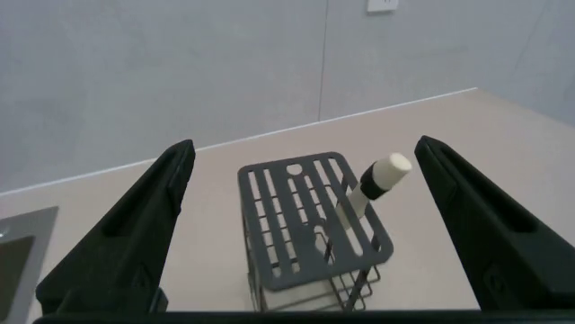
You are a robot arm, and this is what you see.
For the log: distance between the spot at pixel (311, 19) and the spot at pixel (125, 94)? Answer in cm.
About 40.1 cm
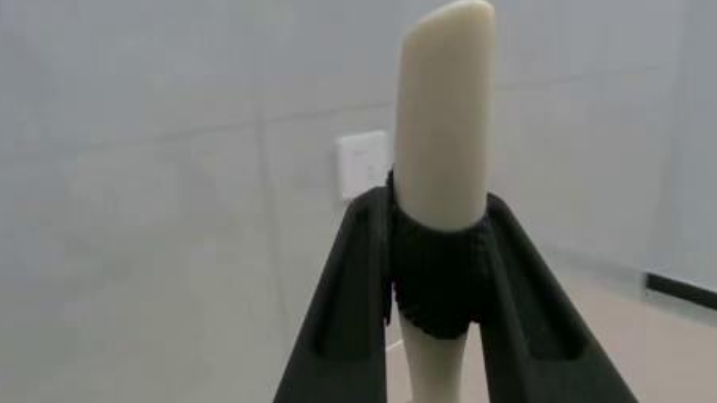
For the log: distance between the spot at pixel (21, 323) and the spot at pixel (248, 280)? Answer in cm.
About 21.2 cm
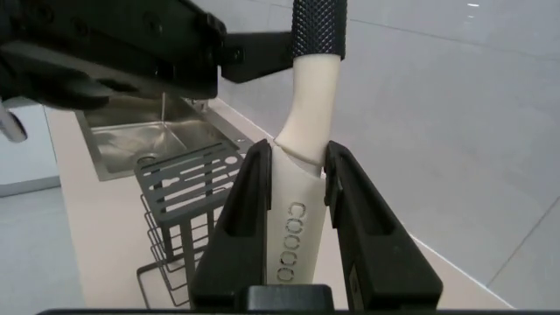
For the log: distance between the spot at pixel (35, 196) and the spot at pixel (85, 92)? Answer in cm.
About 186.6 cm
